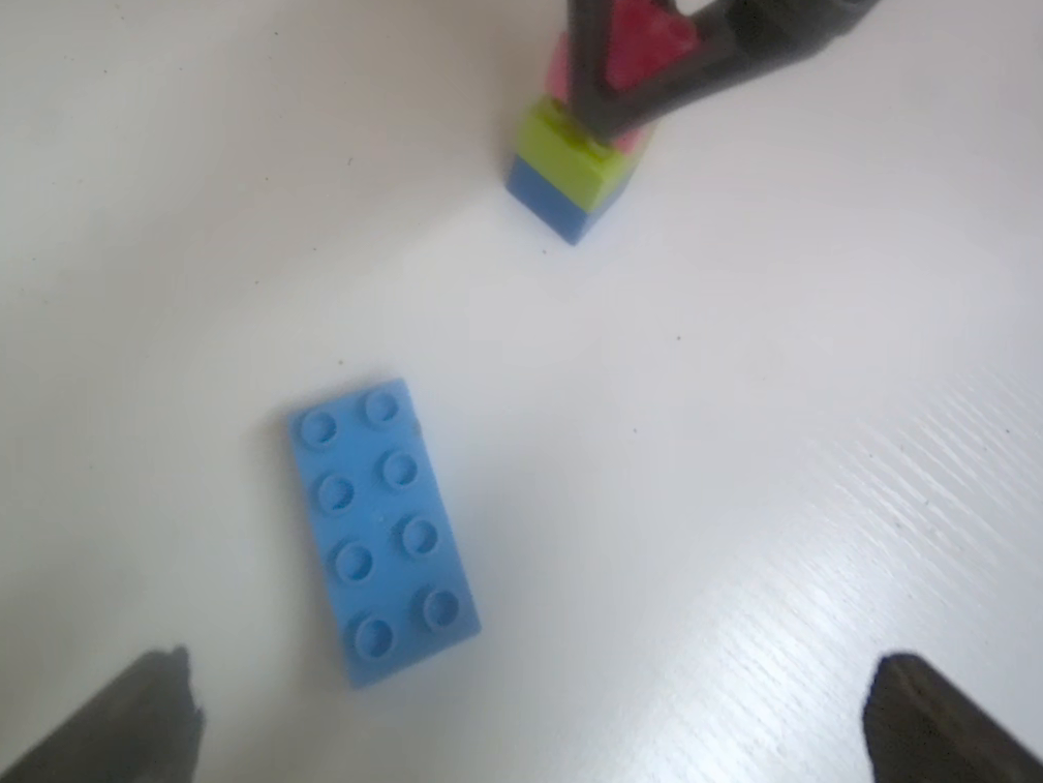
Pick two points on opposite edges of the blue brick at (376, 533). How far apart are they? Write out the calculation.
True span: about 3.1 cm
Endpoints: (317, 551), (444, 513)
Span in the image = sqrt((444 - 317)^2 + (551 - 513)^2) = 133 px
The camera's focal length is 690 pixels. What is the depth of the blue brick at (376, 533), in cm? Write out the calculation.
Depth = focal length * true span / span in the image = 690 * 3.1 / 133 = 16.1 cm
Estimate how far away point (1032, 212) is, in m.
0.29
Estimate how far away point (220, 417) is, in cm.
19.1
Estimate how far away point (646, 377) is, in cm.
22.1
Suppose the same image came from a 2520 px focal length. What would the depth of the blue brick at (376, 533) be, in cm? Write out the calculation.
Depth = focal length * true span / span in the image = 2520 * 3.1 / 133 = 58.7 cm
